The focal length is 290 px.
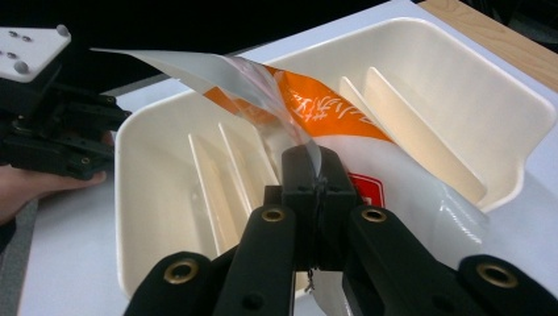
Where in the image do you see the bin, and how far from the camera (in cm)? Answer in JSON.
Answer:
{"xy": [158, 217], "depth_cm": 19.0}

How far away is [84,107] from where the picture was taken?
0.24 metres

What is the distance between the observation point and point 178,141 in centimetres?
22.2

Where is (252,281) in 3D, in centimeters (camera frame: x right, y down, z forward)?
(-0.5, 2.3, 5.3)

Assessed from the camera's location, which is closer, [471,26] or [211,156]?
[211,156]

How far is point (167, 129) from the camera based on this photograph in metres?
0.21

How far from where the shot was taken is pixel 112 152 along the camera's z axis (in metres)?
0.23

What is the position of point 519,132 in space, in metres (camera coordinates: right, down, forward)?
(0.141, -0.015, 0.166)

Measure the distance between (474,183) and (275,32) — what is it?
1.25 meters

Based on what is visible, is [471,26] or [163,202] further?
[471,26]

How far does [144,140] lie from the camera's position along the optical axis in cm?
20.3

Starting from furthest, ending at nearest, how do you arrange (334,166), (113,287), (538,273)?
(113,287) → (538,273) → (334,166)

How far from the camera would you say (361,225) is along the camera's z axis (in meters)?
0.07

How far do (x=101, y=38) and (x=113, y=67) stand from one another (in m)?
0.13

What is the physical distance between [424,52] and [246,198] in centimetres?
17.7

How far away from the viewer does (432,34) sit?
205 millimetres

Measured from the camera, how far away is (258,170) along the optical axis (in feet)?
0.82

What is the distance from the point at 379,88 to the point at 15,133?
0.873 feet
